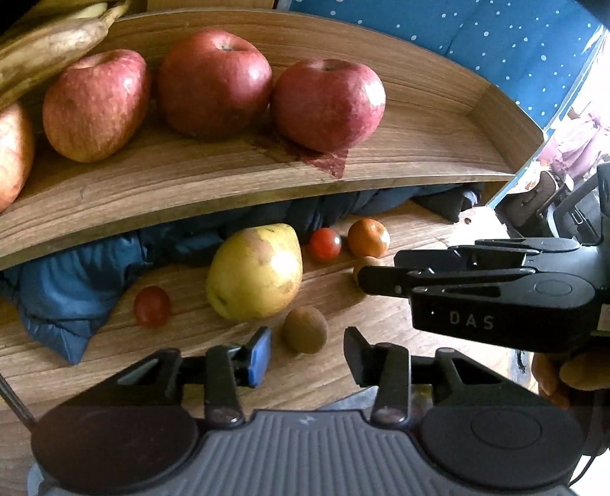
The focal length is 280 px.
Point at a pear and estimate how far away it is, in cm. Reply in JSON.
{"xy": [256, 273], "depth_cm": 14.1}
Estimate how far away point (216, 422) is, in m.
0.056
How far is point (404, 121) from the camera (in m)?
0.228
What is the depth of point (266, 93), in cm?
13.3
